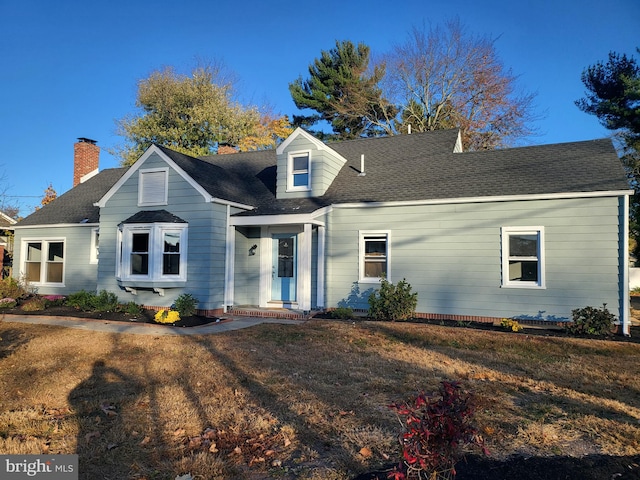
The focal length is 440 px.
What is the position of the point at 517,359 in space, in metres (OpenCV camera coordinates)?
(3.46, 2.09, 7.76)

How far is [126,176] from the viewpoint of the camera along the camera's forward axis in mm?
14234

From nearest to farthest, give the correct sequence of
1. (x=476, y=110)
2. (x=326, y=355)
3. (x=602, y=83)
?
(x=326, y=355), (x=602, y=83), (x=476, y=110)

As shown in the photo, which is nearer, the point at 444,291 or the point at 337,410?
the point at 337,410

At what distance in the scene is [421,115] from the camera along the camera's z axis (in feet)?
97.0

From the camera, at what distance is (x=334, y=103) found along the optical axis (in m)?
32.2

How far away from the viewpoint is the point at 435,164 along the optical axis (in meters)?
14.3

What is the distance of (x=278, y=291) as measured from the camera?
13961mm

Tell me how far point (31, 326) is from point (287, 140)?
888 centimetres

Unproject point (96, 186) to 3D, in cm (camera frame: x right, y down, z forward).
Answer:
(-1015, -243, 2012)

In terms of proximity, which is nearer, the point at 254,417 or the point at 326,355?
the point at 254,417

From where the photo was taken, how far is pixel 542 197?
1106 centimetres

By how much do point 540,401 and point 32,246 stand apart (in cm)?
1948

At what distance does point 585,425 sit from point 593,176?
8495mm

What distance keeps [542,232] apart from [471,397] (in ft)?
31.1

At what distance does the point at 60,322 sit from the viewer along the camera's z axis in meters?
11.6

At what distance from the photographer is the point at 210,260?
12.7 metres

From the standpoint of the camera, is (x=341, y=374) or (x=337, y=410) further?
(x=341, y=374)

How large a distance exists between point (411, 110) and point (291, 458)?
90.3ft

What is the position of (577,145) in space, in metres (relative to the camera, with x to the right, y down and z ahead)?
(7.67, -2.82, 13.21)

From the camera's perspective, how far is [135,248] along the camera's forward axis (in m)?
13.5

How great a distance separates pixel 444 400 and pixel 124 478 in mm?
2606

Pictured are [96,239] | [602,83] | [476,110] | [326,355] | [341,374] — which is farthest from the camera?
[476,110]
